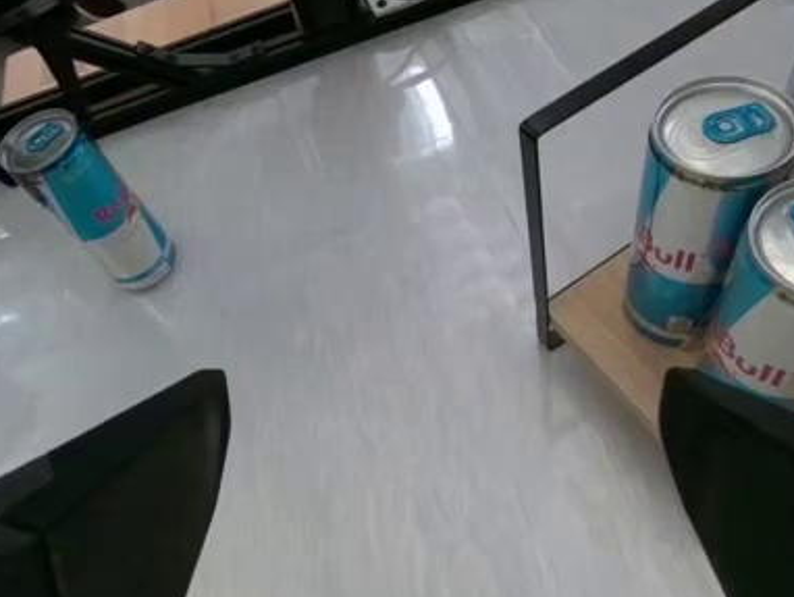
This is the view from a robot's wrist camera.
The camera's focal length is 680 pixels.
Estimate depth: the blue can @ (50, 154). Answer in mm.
402mm
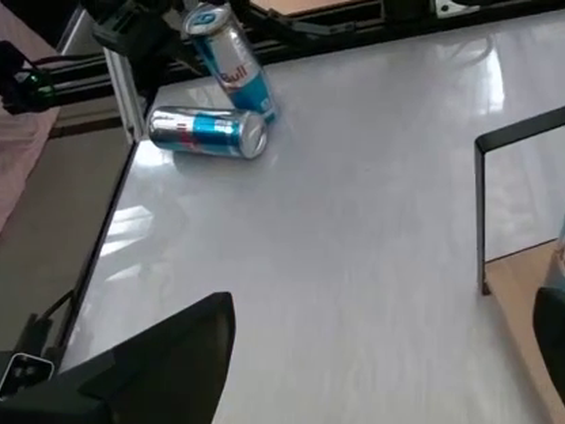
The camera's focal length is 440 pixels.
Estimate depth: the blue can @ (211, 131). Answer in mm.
481mm
